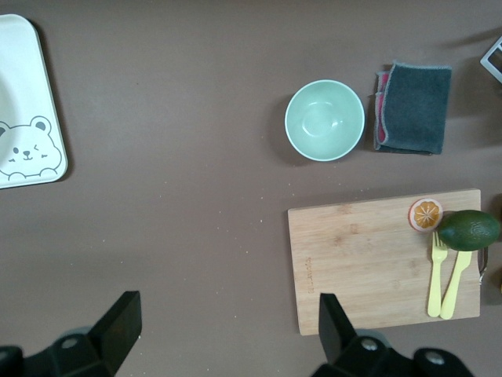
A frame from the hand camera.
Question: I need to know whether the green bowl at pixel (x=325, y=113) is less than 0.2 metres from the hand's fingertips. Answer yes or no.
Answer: no

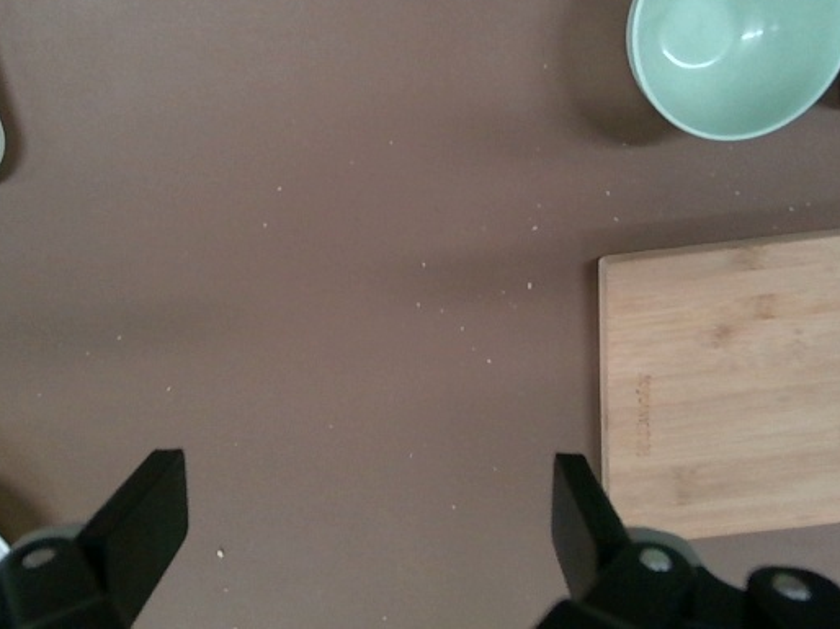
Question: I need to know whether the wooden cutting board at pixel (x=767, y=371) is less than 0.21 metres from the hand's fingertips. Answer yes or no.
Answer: no

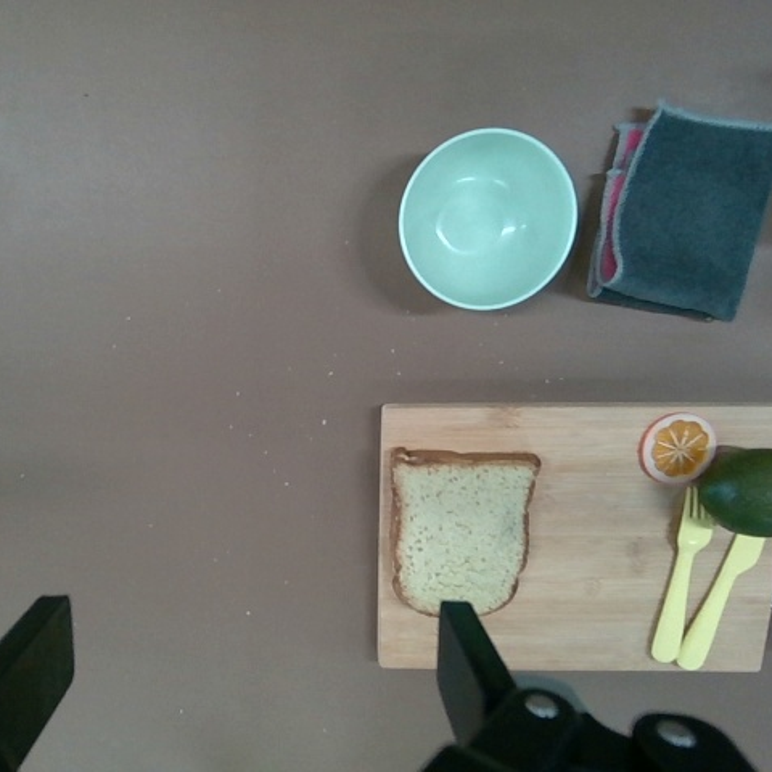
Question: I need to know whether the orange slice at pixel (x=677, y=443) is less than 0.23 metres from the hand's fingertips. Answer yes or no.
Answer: no

